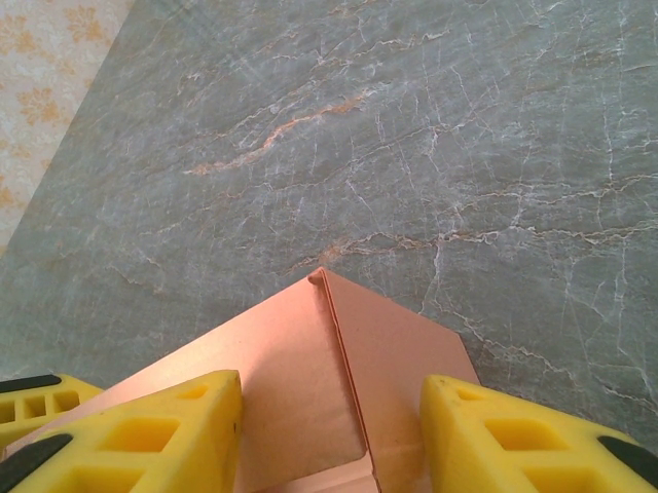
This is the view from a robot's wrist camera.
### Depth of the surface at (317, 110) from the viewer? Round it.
0.27 m

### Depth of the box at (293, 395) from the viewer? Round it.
0.09 m

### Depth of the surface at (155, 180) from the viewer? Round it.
0.37 m

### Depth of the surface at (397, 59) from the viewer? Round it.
0.24 m

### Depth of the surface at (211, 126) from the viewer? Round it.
0.34 m

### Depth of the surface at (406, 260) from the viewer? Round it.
0.19 m

